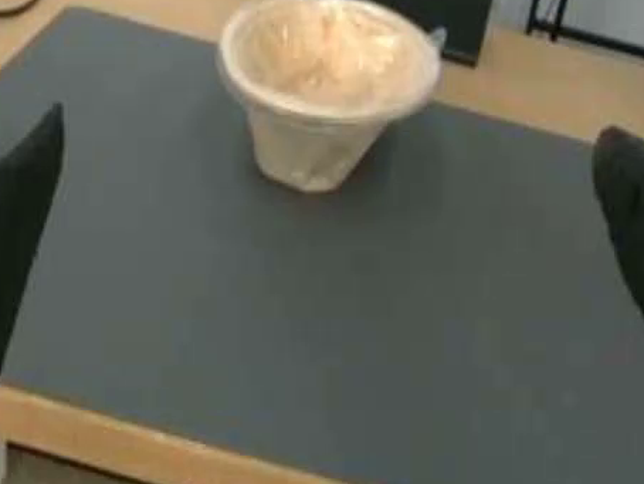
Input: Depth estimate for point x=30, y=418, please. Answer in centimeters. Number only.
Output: 32.1
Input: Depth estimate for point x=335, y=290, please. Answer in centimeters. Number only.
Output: 41.8
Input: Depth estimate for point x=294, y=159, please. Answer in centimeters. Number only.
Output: 46.1
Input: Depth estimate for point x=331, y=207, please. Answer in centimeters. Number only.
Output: 48.1
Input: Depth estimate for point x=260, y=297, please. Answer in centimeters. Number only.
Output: 39.7
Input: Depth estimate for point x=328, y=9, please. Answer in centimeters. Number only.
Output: 57.1
